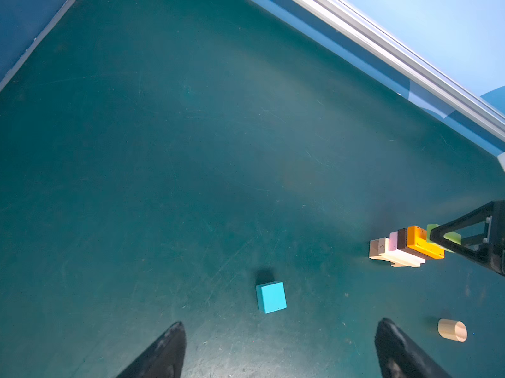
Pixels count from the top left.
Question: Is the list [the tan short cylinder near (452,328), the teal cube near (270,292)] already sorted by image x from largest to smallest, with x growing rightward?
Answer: yes

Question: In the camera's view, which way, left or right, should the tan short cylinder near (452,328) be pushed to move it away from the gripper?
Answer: right

